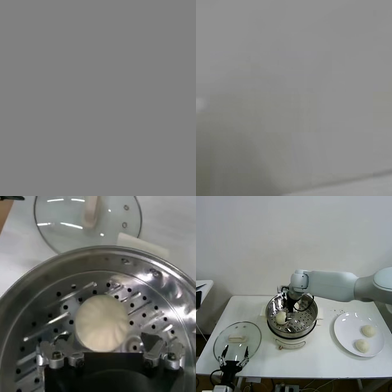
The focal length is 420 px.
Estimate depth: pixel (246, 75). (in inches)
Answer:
30.5 inches
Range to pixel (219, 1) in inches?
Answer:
30.1 inches
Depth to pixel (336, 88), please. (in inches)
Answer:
28.9 inches
